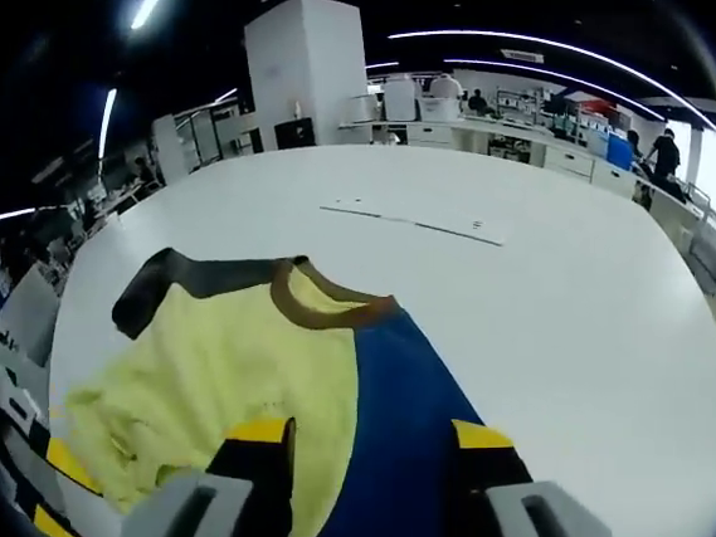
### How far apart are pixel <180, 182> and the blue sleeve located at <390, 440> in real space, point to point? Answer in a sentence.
The vector from pixel <180, 182> to the blue sleeve located at <390, 440> has a length of 62.9 inches.

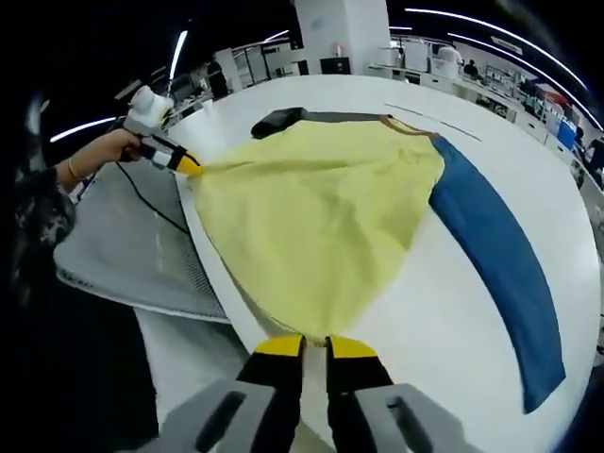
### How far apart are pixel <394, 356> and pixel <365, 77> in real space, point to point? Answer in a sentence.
The vector from pixel <394, 356> to pixel <365, 77> has a length of 52.1 inches.

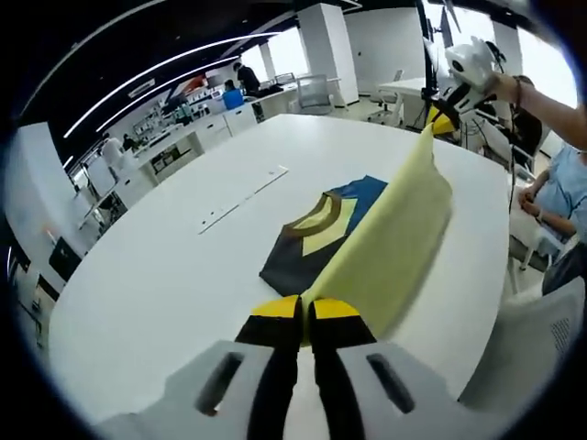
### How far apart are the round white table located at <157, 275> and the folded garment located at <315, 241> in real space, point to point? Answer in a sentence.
The vector from the round white table located at <157, 275> to the folded garment located at <315, 241> has a length of 15.1 inches.

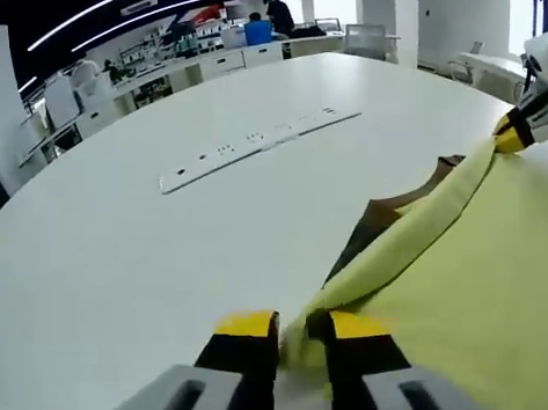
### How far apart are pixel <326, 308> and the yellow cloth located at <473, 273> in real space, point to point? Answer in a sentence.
The vector from pixel <326, 308> to the yellow cloth located at <473, 273> has a length of 4.4 inches.

